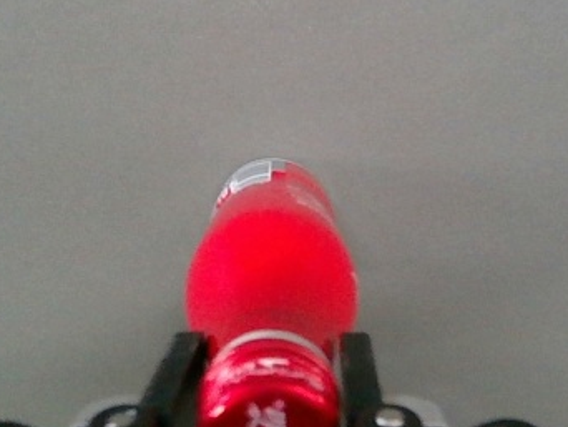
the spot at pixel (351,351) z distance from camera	13.9 cm
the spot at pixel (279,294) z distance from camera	15.8 cm
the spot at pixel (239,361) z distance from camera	12.6 cm
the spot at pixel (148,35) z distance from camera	28.3 cm
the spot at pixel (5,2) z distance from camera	27.9 cm
